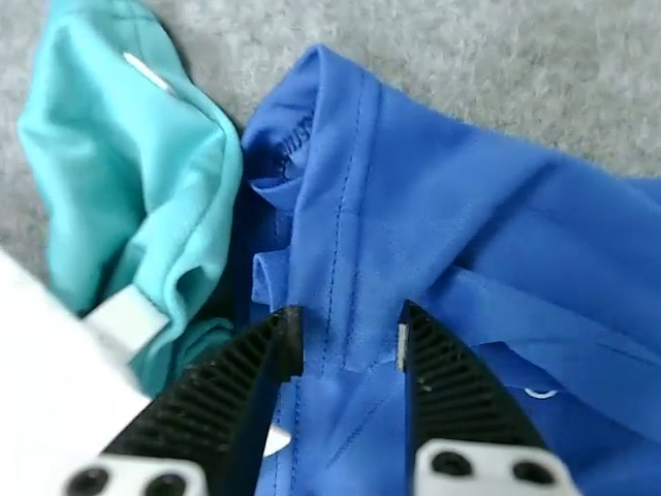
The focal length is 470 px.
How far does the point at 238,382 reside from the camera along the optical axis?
0.10 metres

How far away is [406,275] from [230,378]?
2.49 inches

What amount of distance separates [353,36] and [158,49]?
61 mm

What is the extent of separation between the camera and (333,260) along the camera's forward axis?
137 mm

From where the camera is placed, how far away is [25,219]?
163mm

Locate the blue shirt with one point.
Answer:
[465, 237]

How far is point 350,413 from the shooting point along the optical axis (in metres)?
0.15

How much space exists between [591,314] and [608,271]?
1.4 cm

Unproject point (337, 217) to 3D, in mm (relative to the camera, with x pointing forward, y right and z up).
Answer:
(136, 5, 7)

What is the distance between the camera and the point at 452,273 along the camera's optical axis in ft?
0.47

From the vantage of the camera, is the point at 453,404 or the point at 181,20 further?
the point at 181,20

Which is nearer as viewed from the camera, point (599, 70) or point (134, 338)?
point (134, 338)

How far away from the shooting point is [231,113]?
0.509ft

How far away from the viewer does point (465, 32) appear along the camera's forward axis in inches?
5.85

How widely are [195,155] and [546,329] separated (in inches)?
4.62

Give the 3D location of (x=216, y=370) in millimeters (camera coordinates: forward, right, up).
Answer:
(100, -22, -27)

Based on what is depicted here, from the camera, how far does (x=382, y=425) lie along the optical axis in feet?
0.50

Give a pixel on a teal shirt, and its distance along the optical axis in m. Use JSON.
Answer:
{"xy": [125, 175], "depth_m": 0.144}

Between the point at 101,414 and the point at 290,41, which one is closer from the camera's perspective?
the point at 101,414
